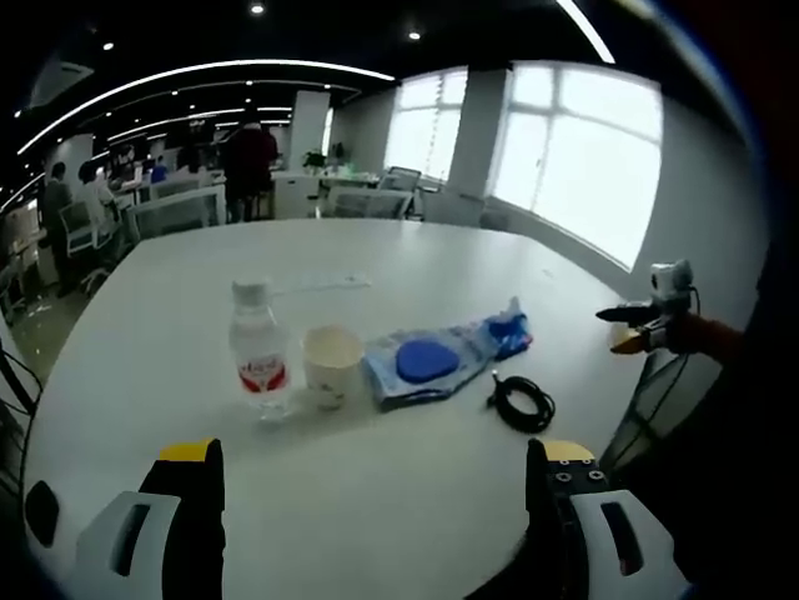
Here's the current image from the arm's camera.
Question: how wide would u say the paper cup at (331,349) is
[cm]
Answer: 6.6 cm wide.

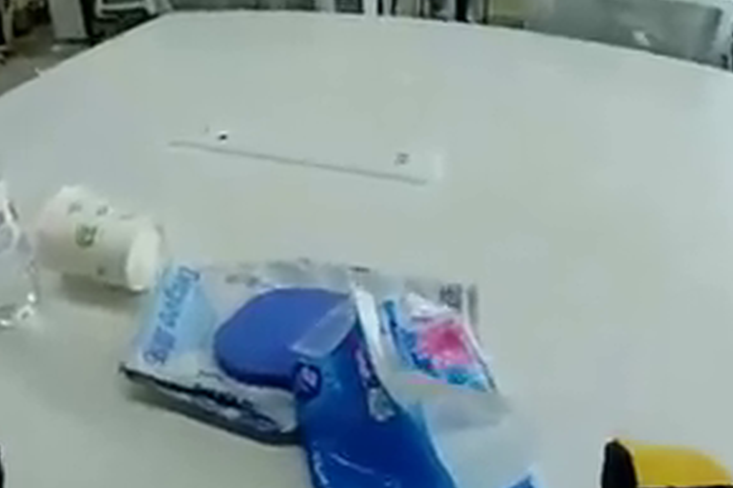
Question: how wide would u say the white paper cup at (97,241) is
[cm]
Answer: 5.7 cm wide.

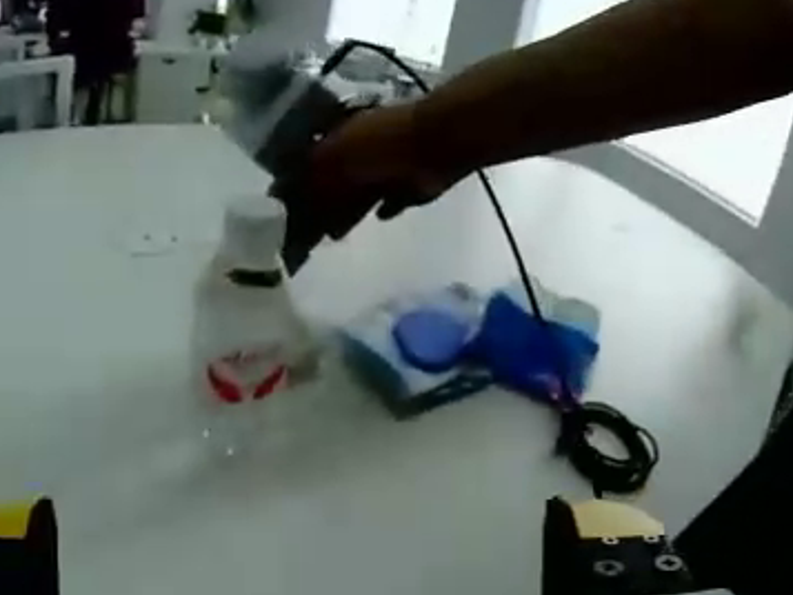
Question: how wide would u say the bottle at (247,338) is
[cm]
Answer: 6.1 cm wide.

